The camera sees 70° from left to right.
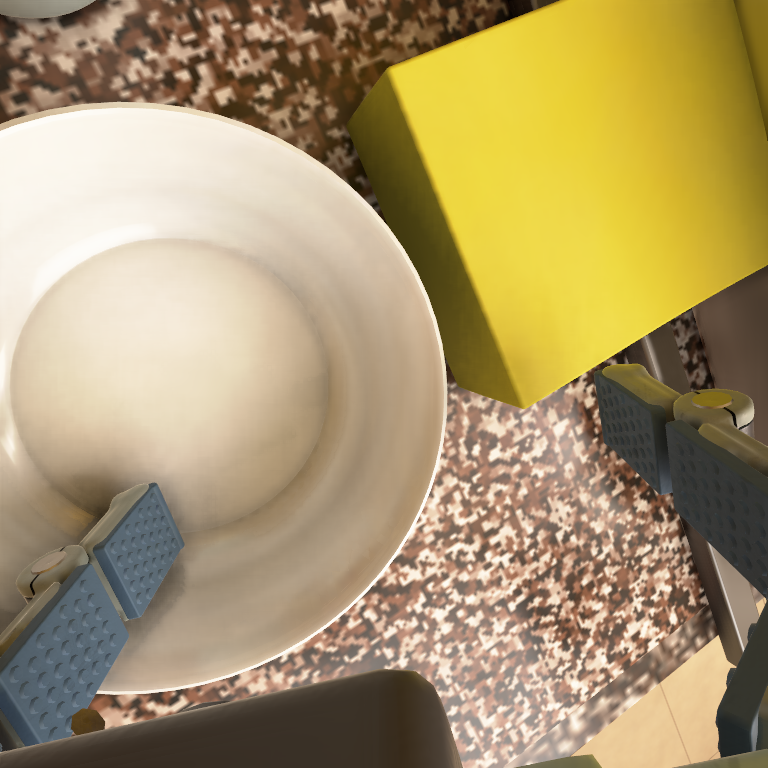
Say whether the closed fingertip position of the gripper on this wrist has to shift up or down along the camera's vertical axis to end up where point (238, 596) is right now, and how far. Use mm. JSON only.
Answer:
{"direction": "down", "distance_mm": 43}

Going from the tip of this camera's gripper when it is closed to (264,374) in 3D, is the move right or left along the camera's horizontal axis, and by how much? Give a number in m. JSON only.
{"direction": "left", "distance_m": 0.041}

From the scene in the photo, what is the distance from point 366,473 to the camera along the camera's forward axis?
0.18 m

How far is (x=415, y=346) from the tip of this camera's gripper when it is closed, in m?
0.04

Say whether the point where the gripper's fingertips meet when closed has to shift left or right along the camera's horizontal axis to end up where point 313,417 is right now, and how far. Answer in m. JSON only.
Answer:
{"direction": "left", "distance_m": 0.024}

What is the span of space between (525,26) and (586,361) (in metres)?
0.10

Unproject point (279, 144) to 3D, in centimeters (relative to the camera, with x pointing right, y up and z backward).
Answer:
(-2.6, 6.0, -13.6)

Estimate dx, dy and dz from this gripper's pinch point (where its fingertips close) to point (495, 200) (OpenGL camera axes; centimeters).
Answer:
(3.5, 8.0, 0.6)

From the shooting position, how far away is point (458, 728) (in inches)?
9.70

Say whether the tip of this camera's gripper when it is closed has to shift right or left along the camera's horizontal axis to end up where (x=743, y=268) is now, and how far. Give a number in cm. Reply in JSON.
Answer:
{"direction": "right", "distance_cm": 13.3}

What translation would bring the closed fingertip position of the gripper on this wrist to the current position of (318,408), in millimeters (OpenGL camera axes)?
(-23, 15, -28)

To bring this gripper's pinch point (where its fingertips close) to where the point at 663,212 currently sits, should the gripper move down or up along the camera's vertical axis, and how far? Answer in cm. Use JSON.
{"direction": "up", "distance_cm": 8.3}

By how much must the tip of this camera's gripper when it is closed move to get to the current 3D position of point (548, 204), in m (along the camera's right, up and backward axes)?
(0.053, 0.081, 0.000)

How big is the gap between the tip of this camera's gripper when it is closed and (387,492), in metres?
0.01

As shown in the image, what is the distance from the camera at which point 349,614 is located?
0.726ft

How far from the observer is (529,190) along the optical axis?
168 mm

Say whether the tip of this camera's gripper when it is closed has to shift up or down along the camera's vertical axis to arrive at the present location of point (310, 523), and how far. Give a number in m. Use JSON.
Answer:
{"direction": "down", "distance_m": 0.024}

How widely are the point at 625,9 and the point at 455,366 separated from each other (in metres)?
0.13

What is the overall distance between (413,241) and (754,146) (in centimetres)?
12.4

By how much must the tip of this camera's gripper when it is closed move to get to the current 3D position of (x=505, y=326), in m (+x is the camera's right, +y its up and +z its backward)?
(0.040, 0.043, -0.001)
